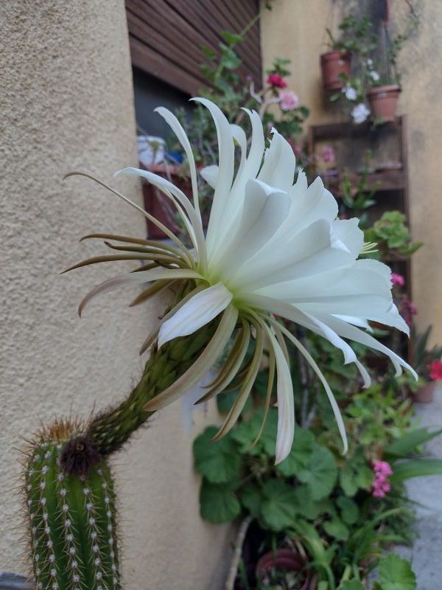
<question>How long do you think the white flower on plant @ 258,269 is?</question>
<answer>About 0.191 metres</answer>
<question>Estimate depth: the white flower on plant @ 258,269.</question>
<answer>About 0.305 metres</answer>
